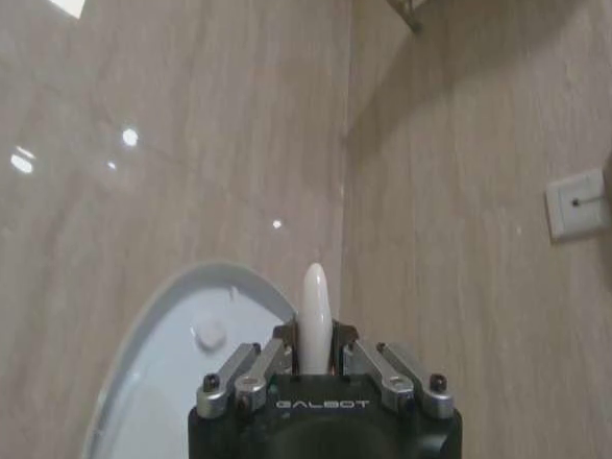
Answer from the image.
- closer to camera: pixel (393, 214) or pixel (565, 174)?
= pixel (565, 174)
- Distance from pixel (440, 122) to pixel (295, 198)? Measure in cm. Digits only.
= 41.8
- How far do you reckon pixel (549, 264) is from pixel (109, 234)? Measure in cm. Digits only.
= 81.3
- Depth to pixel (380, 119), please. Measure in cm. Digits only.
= 107.4
